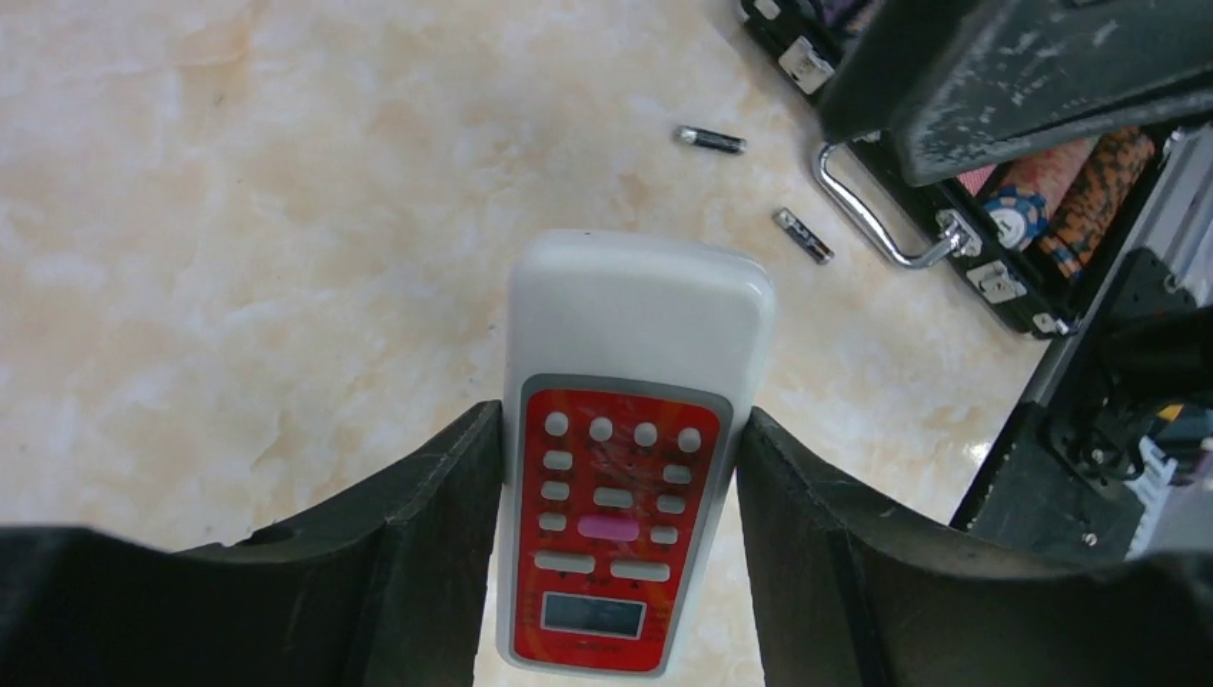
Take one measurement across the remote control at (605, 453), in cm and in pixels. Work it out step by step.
Physical size ≈ 4.9 cm
Edge pixels: (505, 446), (731, 462)
Size in the image = sqrt((731 - 505)^2 + (462 - 446)^2) = 227 px
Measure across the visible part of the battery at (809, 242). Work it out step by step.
Physical size ≈ 4.3 cm
Edge pixels: (777, 210), (828, 261)
Size in the image = sqrt((828 - 777)^2 + (261 - 210)^2) = 72 px
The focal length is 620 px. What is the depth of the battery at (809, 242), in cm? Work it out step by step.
Distance from the camera = focal length * physical size / size in the image = 620 * 4.3 / 72 = 37.0 cm
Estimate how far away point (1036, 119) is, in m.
0.113
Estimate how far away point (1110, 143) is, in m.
0.428
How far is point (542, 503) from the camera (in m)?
0.138
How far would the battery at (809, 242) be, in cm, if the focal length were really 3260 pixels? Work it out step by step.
Distance from the camera = focal length * physical size / size in the image = 3260 * 4.3 / 72 = 194.7 cm
